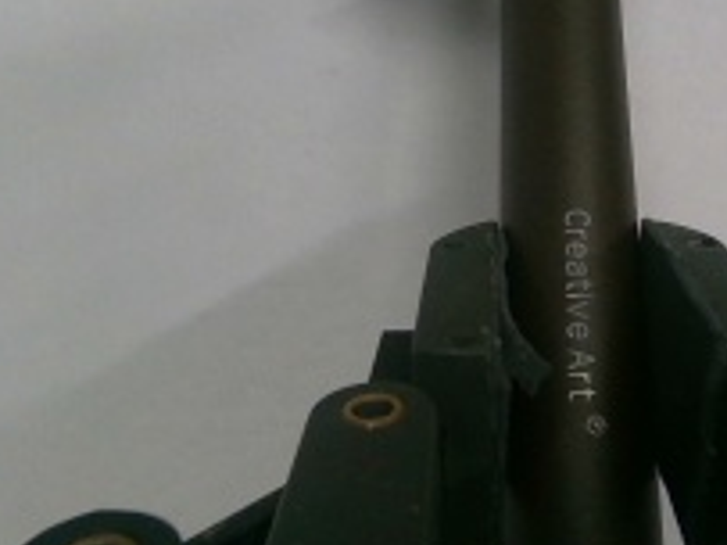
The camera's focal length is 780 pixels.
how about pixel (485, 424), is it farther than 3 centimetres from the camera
yep

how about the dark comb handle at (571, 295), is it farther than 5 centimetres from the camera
yep

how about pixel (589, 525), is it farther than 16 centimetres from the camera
nope

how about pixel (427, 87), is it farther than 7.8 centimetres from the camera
yep

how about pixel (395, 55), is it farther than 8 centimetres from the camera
yep

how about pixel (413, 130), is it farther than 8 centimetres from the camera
yep

